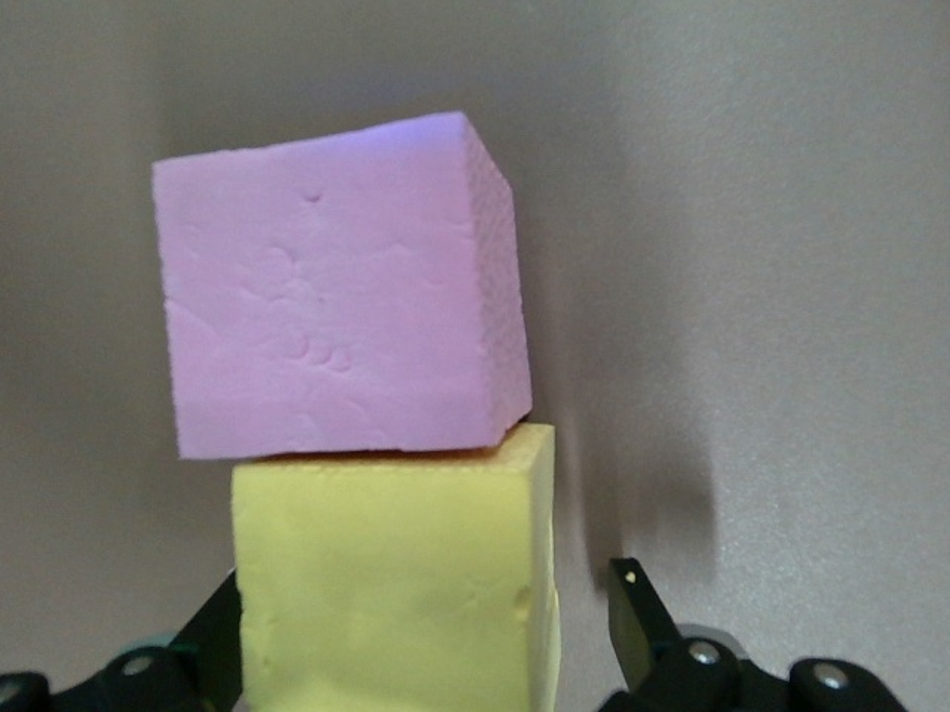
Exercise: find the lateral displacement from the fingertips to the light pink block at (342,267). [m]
Left 0.015 m.
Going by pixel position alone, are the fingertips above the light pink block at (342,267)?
No.
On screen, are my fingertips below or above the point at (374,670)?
Above.
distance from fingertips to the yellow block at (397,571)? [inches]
2.5 in.
